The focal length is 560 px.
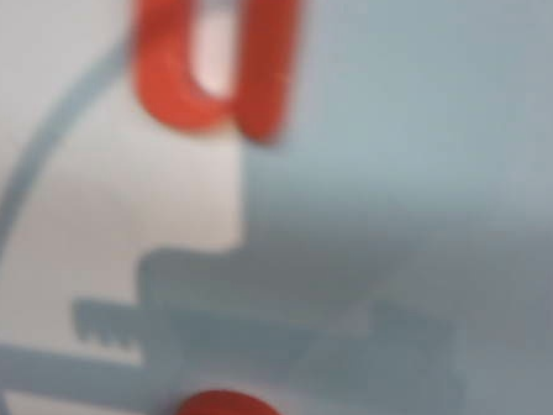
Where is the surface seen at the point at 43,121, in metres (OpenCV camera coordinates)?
(-0.035, -0.013, 0.086)

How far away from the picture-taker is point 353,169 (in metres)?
0.080

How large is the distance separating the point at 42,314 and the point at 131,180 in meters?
0.032

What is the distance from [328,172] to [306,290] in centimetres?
2.0

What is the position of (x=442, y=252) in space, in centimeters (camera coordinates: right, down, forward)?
(2.4, 0.7, 8.1)

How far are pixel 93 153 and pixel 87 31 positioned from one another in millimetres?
18

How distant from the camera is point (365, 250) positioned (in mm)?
84

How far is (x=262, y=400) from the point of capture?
0.096 meters

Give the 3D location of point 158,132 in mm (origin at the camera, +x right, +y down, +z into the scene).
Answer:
(-17, -11, 83)

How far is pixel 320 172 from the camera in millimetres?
81

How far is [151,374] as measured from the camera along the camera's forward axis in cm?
10.0

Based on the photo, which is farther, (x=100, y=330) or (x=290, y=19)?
(x=100, y=330)

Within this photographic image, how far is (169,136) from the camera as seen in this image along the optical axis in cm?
8.3

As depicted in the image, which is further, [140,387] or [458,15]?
[140,387]

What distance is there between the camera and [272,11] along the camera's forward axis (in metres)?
0.069

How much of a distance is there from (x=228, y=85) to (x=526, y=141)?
0.039 meters

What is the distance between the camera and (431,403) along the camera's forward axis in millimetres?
91

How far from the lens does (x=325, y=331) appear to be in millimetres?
90

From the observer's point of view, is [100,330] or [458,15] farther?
[100,330]
